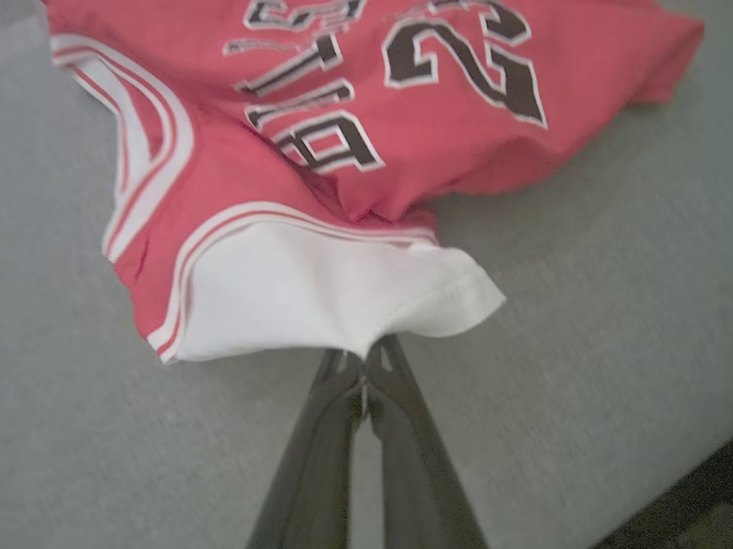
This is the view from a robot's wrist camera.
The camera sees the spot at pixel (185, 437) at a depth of 0.179 metres.
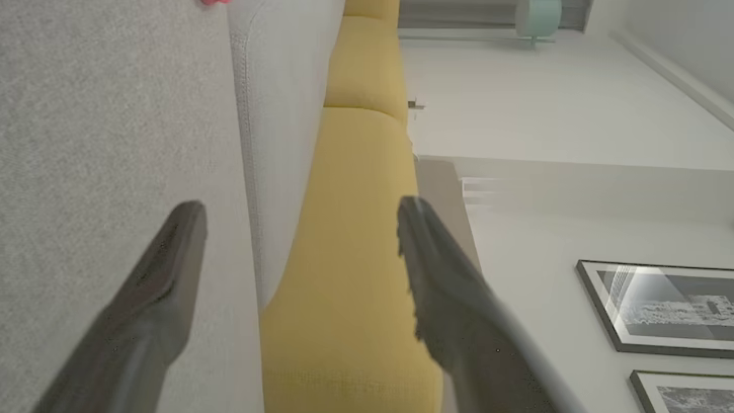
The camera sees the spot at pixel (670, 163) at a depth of 2.241 metres.
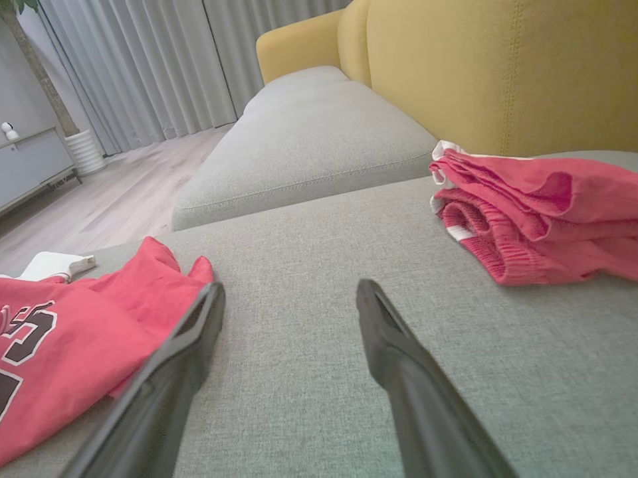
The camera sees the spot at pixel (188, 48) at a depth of 3.295 metres.
